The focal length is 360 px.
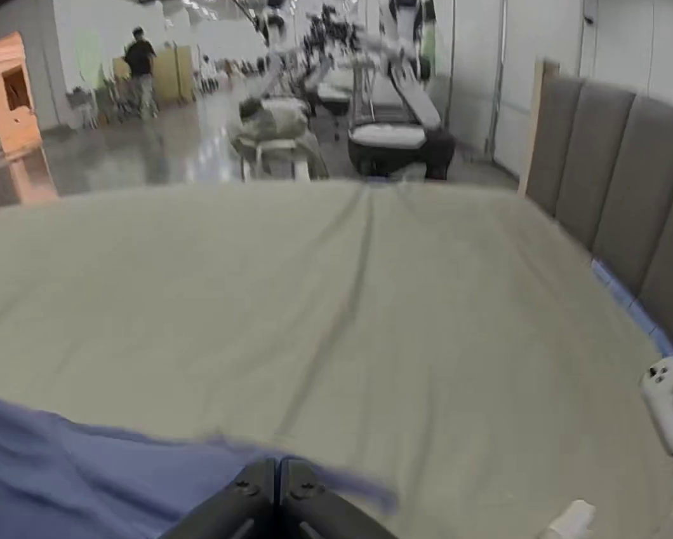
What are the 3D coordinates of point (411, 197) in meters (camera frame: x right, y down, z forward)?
(0.173, -0.164, 0.818)

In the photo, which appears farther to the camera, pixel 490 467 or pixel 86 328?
pixel 86 328

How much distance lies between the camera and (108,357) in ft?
1.155

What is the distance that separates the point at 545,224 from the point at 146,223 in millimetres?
875

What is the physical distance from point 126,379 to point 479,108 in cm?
348.1

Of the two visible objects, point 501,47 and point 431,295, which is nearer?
point 431,295

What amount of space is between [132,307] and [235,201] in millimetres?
386

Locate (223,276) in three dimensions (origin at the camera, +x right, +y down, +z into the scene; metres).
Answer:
(-0.163, 0.009, 0.506)

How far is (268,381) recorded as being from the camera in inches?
13.89

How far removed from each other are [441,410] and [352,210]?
0.482 metres

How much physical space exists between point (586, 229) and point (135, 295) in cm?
86.0

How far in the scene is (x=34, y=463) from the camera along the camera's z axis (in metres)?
0.219

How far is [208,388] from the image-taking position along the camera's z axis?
13.20 inches

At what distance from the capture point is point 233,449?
278 millimetres

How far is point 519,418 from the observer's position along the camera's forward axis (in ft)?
1.078

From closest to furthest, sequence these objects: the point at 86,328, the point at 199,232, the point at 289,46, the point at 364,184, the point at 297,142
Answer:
1. the point at 86,328
2. the point at 199,232
3. the point at 364,184
4. the point at 297,142
5. the point at 289,46

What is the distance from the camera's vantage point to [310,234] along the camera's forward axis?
63.0 centimetres

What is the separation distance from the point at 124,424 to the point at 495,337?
439 mm

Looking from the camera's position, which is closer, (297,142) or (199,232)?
(199,232)

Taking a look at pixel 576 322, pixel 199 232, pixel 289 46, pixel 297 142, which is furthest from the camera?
pixel 289 46

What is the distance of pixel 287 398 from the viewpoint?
1.103ft

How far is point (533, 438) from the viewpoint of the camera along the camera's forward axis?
307 mm

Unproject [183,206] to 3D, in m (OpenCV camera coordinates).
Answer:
(-0.324, -0.143, 0.727)
